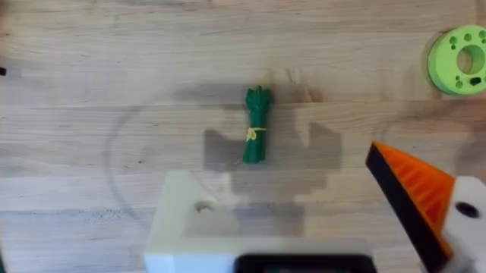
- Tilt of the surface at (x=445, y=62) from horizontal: 4 degrees
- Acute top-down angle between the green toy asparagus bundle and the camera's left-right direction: 87 degrees
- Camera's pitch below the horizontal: 85 degrees
